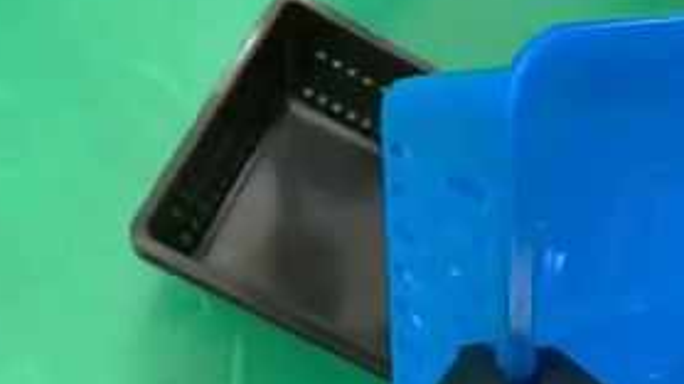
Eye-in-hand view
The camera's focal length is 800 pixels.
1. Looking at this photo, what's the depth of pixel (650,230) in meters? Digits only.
0.175
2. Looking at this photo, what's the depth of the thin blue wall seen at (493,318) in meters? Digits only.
0.101
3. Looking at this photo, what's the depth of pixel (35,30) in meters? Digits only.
0.349
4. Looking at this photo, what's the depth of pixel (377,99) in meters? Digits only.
0.324
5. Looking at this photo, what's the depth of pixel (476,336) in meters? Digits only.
0.108
